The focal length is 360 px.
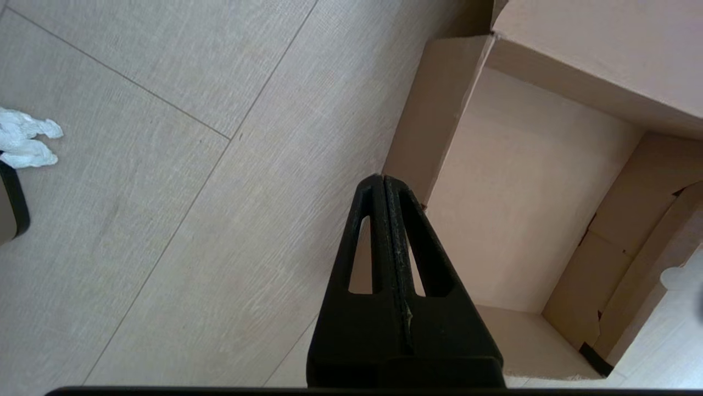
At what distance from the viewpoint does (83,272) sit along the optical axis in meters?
0.413

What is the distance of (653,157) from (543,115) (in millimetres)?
149

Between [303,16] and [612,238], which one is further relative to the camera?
[612,238]

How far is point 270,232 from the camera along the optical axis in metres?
0.423

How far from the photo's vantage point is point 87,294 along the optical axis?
426 millimetres

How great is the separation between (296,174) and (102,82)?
20.1 centimetres

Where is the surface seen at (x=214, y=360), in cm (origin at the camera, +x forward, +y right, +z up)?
(49.0, -18.8, -21.8)

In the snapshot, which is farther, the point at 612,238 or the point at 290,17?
the point at 612,238

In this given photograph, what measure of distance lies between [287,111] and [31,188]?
277 millimetres

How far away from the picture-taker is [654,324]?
2.100ft

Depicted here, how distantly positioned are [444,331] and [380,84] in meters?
0.326

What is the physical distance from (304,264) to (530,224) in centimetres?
30.2

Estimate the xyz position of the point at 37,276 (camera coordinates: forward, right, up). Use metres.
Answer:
(0.408, -0.362, -0.086)

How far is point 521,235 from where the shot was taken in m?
0.476

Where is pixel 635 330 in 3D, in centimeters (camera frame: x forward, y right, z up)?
(41.9, 33.8, -15.2)

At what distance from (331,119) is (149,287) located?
30.1 centimetres

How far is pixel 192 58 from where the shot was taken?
332mm

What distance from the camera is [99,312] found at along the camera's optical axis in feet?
1.436

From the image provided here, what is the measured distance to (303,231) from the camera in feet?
1.407

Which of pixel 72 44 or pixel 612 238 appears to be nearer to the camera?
pixel 72 44

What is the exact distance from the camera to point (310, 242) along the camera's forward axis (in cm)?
43.7
